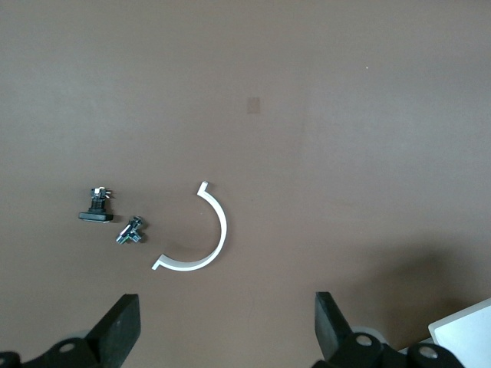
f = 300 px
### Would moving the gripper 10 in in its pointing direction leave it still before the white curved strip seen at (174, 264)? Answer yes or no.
yes

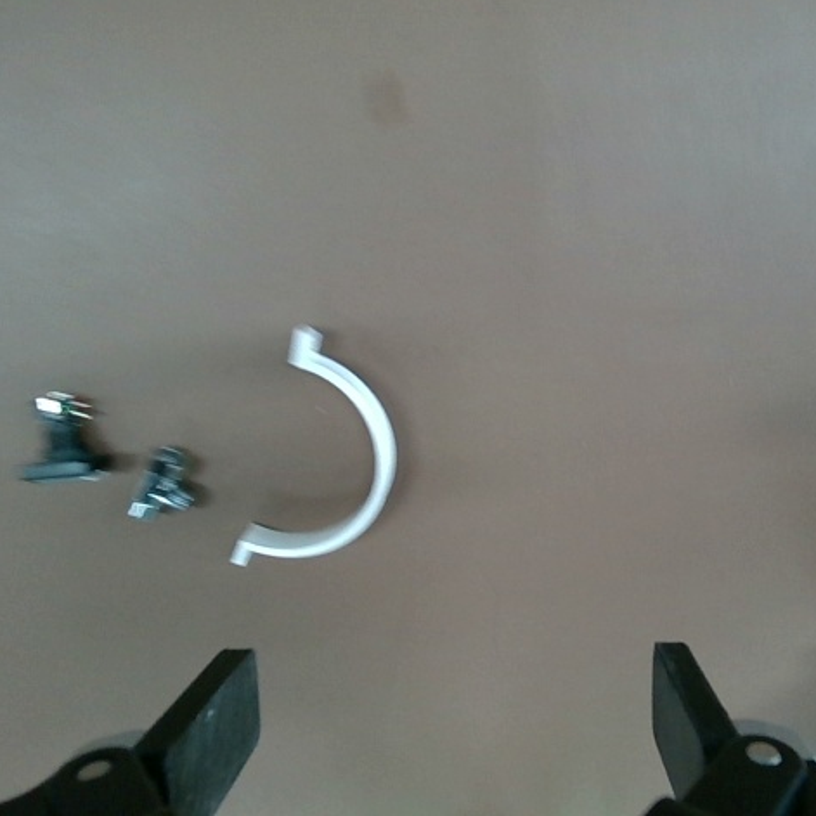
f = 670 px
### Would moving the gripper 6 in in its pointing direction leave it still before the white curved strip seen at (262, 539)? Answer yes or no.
yes

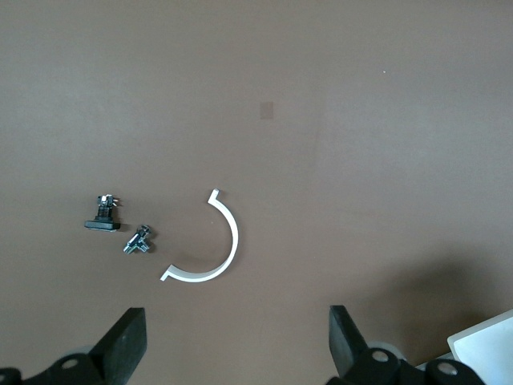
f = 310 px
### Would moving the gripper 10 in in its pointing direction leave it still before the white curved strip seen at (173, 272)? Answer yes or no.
yes

